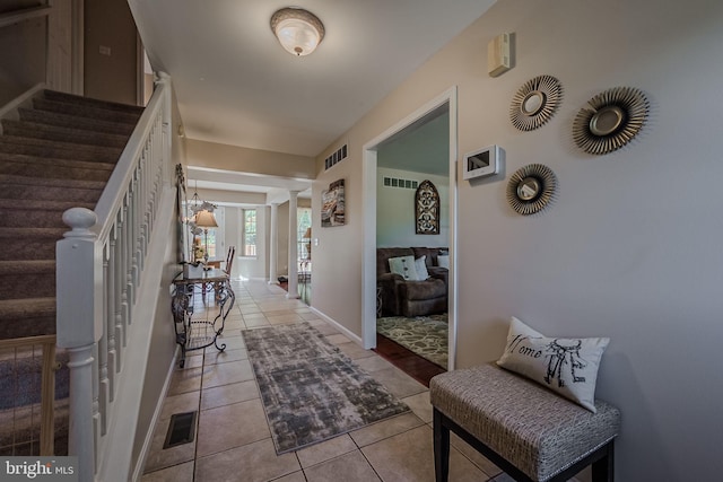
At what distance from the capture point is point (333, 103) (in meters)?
2.88

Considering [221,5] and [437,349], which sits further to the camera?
[437,349]

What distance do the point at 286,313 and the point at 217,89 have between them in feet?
10.8

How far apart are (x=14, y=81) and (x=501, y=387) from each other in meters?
4.40

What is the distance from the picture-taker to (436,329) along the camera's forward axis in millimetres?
3648

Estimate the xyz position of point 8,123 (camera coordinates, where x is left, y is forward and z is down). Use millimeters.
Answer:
(2891, 2232, -962)

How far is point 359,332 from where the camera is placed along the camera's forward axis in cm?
316

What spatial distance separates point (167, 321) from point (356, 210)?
212 centimetres

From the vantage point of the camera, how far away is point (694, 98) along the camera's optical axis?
3.25 feet

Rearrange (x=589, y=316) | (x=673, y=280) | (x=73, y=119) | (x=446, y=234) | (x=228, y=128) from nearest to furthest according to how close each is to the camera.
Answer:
(x=673, y=280) → (x=589, y=316) → (x=73, y=119) → (x=228, y=128) → (x=446, y=234)

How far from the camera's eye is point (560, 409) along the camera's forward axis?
3.45 feet

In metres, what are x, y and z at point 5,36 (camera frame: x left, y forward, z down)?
(3.03, 2.32, -1.74)

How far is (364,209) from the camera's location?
3.08 metres

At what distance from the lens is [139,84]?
12.7 feet

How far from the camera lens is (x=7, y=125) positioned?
7.31 feet

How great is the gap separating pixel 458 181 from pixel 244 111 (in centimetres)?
246

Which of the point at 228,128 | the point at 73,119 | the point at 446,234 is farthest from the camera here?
the point at 446,234

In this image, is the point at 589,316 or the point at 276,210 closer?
the point at 589,316

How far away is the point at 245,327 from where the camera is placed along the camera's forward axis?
3.77m

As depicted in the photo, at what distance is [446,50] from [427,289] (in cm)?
308

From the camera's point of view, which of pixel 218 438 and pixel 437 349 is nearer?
pixel 218 438

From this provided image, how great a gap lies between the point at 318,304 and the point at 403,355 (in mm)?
1955

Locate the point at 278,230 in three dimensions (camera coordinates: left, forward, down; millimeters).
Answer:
(2357, 7738, -289)
